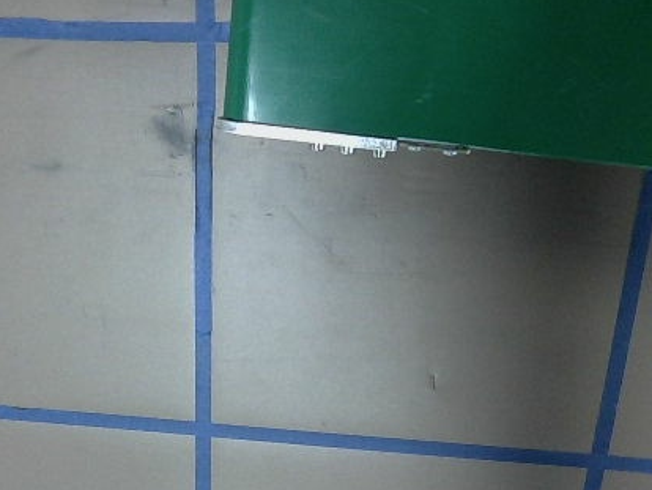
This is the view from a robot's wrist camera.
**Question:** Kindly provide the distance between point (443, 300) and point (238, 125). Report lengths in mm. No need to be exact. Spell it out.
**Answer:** one hundred sixty-nine millimetres

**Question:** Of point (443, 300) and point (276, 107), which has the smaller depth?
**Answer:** point (276, 107)

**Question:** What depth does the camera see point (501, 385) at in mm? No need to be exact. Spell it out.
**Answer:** four hundred thirty-six millimetres

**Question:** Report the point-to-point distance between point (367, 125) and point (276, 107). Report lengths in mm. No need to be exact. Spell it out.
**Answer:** forty-one millimetres

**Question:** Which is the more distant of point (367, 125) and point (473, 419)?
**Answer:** point (473, 419)

